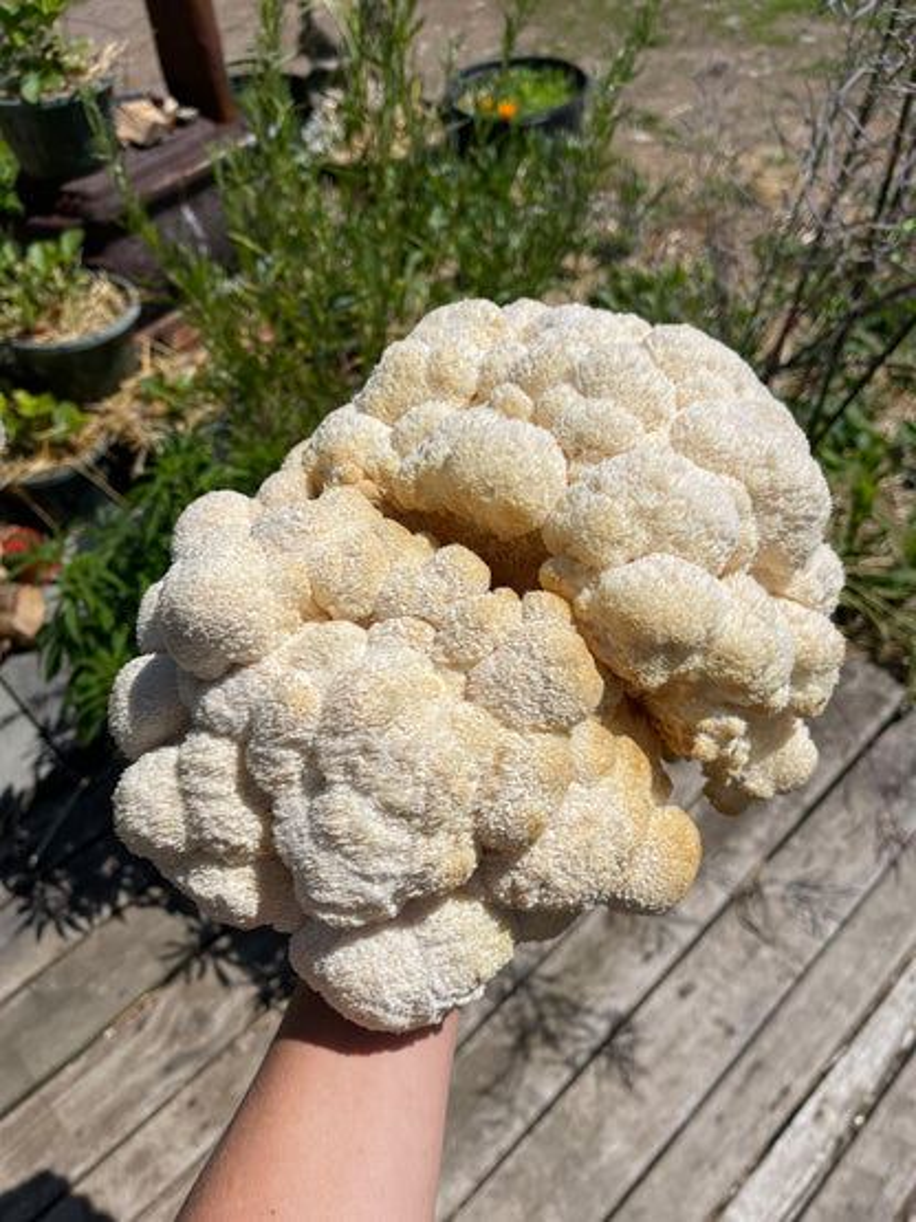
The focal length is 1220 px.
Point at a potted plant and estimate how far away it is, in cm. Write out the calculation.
Position in the image: (516, 97)
Edges: (445, 106), (586, 86)
Span in the image = sqrt((586 - 445)^2 + (106 - 86)^2) = 142 px
Physical span ≈ 34.2 cm
Distance = focal length * physical span / span in the image = 1220 * 34.2 / 142 = 293.8 cm
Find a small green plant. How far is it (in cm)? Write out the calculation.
Position in the image: (120, 575)
Edges: (67, 710), (188, 432)
Span in the image = sqrt((188 - 67)^2 + (710 - 432)^2) = 303 px
Physical span ≈ 40.7 cm
Distance = focal length * physical span / span in the image = 1220 * 40.7 / 303 = 163.9 cm
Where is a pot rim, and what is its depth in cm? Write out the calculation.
Position in the image: (516, 62)
Edges: (445, 93), (591, 80)
Span in the image = sqrt((591 - 445)^2 + (93 - 80)^2) = 147 px
Physical span ≈ 37.1 cm
Distance = focal length * physical span / span in the image = 1220 * 37.1 / 147 = 307.9 cm
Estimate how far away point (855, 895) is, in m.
1.664
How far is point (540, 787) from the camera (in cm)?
108.4
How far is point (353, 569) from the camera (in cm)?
111.0
